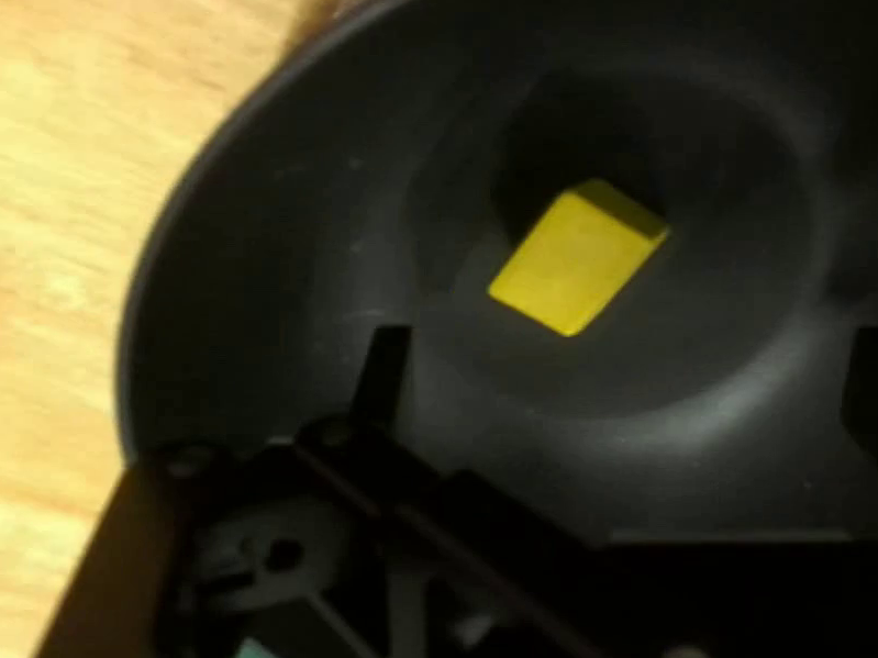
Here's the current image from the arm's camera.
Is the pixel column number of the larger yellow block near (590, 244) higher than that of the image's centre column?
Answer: yes
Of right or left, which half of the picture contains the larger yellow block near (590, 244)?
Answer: right
